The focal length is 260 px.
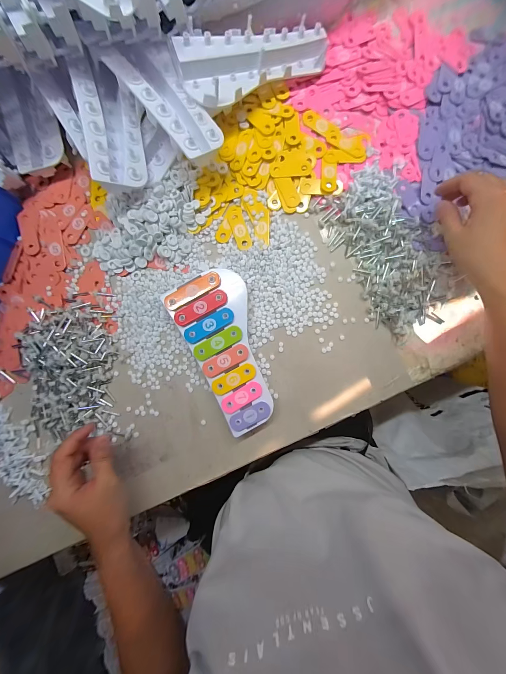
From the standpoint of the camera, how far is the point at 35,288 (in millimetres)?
396

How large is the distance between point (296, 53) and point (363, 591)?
0.660 meters

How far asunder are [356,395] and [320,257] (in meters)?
0.214

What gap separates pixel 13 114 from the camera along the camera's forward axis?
0.369 metres

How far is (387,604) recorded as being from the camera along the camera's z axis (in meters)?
0.199

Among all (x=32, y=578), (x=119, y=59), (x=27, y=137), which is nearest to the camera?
(x=119, y=59)

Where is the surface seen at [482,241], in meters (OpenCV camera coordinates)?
(0.262, -0.109, 0.295)

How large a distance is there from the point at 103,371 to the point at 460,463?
60.9 cm

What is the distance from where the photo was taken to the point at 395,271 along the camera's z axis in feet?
1.239

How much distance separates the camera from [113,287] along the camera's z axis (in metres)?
0.403

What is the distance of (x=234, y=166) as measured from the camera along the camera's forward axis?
1.314 feet

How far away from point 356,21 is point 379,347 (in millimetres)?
517

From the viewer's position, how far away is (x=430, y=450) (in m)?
0.514

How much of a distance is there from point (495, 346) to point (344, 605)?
31.8 cm

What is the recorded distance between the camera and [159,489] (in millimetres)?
385

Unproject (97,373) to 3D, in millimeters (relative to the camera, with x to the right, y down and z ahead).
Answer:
(-233, 55, 387)

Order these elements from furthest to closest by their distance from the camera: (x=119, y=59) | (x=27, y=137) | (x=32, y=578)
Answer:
1. (x=32, y=578)
2. (x=27, y=137)
3. (x=119, y=59)

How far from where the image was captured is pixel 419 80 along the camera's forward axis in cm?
39.8

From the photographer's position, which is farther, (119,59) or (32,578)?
(32,578)

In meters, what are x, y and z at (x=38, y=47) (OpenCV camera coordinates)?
(-0.240, -0.324, 0.289)

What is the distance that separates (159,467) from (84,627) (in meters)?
0.994

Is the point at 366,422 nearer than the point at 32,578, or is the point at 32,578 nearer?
the point at 366,422
